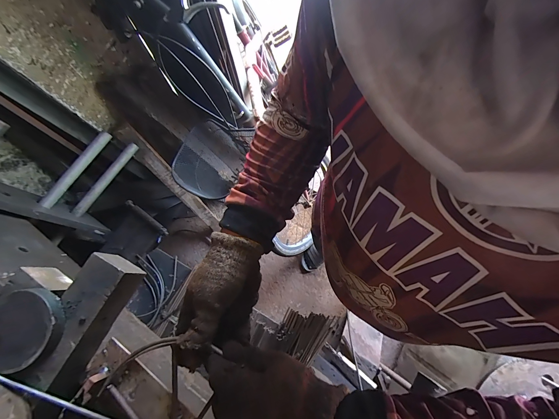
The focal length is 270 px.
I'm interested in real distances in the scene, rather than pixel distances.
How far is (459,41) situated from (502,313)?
0.628ft

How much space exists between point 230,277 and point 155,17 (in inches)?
23.05

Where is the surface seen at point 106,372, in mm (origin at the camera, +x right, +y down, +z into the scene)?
(-203, 191, 311)

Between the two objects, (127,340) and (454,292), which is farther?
(127,340)

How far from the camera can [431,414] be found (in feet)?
0.726

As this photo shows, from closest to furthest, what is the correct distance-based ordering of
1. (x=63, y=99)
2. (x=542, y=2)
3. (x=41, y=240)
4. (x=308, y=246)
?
(x=542, y=2) < (x=41, y=240) < (x=63, y=99) < (x=308, y=246)

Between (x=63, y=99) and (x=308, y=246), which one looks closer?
(x=63, y=99)

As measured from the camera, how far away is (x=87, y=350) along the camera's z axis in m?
0.315

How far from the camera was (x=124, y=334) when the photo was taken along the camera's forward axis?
0.440 meters

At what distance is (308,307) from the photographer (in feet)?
4.049

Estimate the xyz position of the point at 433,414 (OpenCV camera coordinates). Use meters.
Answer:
(0.130, 0.173, 0.224)

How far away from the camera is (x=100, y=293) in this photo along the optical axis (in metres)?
0.299

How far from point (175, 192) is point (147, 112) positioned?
338mm

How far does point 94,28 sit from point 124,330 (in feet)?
2.453

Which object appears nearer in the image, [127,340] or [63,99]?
[127,340]

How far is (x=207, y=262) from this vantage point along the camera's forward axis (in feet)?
1.031

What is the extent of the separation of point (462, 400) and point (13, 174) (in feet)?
3.875

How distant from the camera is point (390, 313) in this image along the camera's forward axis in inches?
11.57

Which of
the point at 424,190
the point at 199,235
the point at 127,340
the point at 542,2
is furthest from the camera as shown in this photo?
the point at 199,235

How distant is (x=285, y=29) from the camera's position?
1137mm

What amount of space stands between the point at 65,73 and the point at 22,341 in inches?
27.27

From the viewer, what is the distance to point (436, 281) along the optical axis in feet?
0.757

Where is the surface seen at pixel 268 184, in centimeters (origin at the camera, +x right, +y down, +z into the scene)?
(-1.4, -3.2, 33.7)
